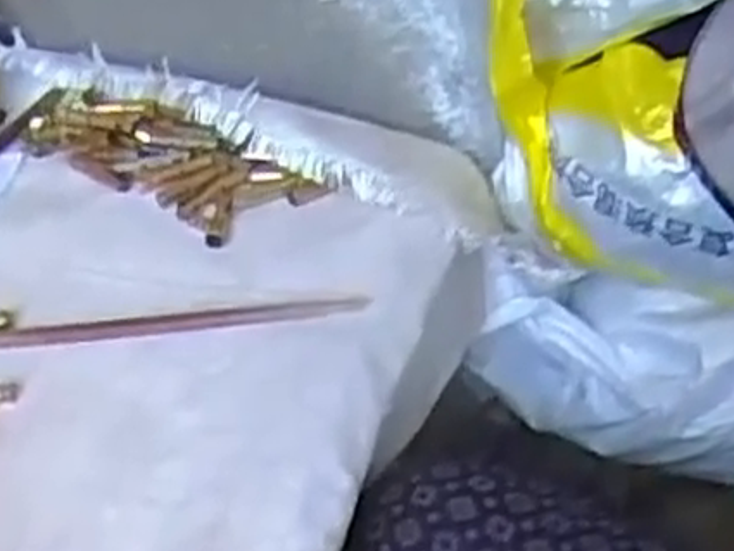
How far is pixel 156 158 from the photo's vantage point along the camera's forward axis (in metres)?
0.64

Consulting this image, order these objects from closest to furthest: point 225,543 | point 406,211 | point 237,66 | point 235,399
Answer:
point 225,543, point 235,399, point 406,211, point 237,66

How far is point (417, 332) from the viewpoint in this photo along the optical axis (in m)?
0.54

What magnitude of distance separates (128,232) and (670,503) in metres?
0.35

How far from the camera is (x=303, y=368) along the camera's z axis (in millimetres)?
517

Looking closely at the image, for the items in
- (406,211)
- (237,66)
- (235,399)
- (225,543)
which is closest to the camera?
(225,543)

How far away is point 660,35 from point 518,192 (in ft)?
0.41

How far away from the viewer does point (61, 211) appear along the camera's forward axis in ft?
2.03

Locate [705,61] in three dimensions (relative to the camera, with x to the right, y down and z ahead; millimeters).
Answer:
(159, -100, 552)

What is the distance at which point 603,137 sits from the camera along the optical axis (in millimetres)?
600

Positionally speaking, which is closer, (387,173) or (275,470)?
(275,470)

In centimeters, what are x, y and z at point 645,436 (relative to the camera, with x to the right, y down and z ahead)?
(15.6, 9.0, 67.6)

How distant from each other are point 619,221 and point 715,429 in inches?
5.41

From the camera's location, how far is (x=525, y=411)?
0.72 metres

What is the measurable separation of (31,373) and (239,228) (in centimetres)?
11.4

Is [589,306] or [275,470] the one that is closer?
[275,470]

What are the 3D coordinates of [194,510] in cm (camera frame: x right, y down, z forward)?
(-6.3, 8.7, 47.5)

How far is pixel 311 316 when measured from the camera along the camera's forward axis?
0.54 m

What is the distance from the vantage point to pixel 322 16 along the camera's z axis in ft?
2.02

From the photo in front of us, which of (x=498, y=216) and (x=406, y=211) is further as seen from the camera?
(x=498, y=216)

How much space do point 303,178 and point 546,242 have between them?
0.500 ft

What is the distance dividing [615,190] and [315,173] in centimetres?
14.8

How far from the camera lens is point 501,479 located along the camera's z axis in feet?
1.63
